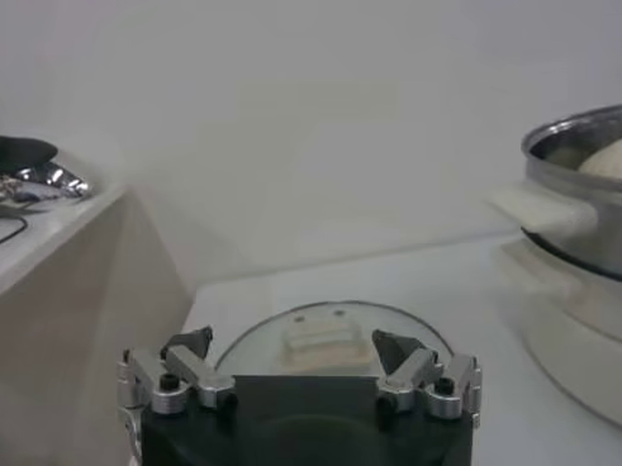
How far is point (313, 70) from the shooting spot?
0.601 m

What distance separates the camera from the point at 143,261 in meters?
0.709

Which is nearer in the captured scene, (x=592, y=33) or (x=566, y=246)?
(x=566, y=246)

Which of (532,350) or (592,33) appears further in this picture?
(592,33)

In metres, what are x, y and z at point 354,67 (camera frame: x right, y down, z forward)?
(0.060, -0.236, 0.602)

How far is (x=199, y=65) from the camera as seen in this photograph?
593 millimetres

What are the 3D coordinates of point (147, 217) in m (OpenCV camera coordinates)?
(-0.275, -0.026, 0.680)

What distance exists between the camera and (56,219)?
1.668ft

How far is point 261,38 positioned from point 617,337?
0.528m

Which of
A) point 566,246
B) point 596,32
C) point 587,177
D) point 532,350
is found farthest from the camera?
point 596,32

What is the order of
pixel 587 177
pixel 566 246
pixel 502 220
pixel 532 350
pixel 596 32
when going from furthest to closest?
pixel 502 220
pixel 596 32
pixel 532 350
pixel 566 246
pixel 587 177

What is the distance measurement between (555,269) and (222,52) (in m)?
0.494

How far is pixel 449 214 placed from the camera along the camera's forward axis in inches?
27.19

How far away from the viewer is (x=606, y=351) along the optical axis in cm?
34.6

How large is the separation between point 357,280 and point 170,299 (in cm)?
34.3

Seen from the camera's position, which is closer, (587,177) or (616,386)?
(587,177)

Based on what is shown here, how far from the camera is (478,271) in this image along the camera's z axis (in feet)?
2.008

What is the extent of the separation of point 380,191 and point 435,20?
0.250m

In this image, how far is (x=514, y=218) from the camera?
13.27 inches

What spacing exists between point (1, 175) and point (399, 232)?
605 mm

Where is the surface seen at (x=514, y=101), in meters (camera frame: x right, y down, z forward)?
(0.295, -0.190, 0.626)

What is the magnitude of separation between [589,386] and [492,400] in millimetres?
81

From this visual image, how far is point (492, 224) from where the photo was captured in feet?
2.296
